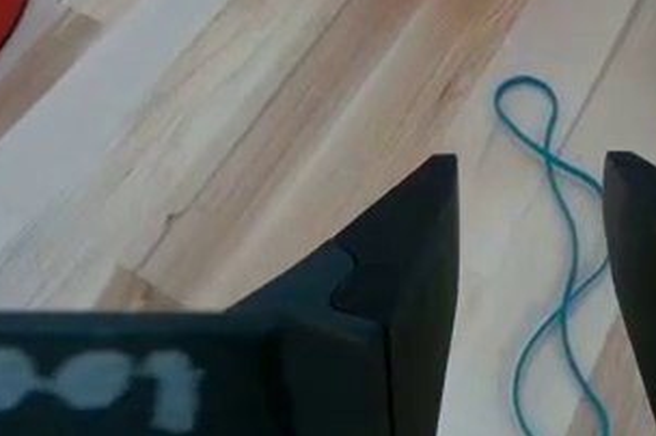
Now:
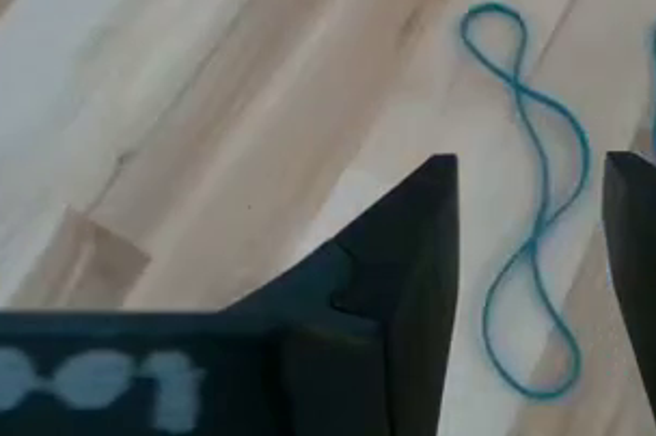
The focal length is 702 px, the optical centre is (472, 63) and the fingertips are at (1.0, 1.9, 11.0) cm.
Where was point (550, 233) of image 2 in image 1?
[579, 302]
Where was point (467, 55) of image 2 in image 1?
[500, 125]
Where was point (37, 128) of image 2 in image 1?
[91, 187]
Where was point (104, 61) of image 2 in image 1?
[155, 125]
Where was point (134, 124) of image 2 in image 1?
[182, 186]
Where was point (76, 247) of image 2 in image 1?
[125, 302]
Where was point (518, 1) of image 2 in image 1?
[549, 74]
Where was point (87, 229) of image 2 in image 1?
[136, 286]
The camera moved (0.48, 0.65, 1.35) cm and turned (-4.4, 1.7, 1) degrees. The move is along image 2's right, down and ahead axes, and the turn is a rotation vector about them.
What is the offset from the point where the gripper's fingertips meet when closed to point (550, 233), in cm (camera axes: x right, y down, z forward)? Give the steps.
Match in image 1: (579, 302)
Lens distortion: small
Without the rotation = (579, 302) rotated by (4.4, -1.7, -1) degrees = (559, 241)
Shift in x = 559 - 550 = 9 px, too small to triangulate
Depth ~ 23.3 cm
Right of the camera = (x - centre x) * depth / focal length = (550 - 472) * 23.3 / 702 = 2.6 cm
Down from the camera = (y - centre y) * depth / focal length = (233 - 63) * 23.3 / 702 = 5.6 cm
From the fingertips = (right, down, depth) - fingertips = (2.6, 5.6, 23.3) - (1.0, 1.9, 11.0) = (1.6, 3.7, 12.3) cm
Would closing now pinch that exact spot? no
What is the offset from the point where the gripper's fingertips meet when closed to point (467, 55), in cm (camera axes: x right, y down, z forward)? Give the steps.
Match in image 1: (500, 125)
Lens distortion: small
Without the rotation = (500, 125) rotated by (4.4, -1.7, -1) degrees = (480, 71)
Shift in y = 71 - 55 = 16 px
Pixels from centre = 71 - 63 = 8 px
Depth = (focal length * move down - pixels from centre * move ahead) / shift = (702 * 0.65 - 8 * 1.35) / 16 = (456.3 - 10.8) / 16 = 445.5 / 16 = 27.8 cm
Right of the camera = (x - centre x) * depth / focal length = (467 - 472) * 27.8 / 702 = -0.2 cm
Down from the camera = (y - centre y) * depth / focal length = (55 - 63) * 27.8 / 702 = -0.3 cm
From the fingertips = (right, down, depth) - fingertips = (-0.2, -0.3, 27.8) - (1.0, 1.9, 11.0) = (-1.2, -2.2, 16.8) cm
Would closing now pinch that exact spot? no
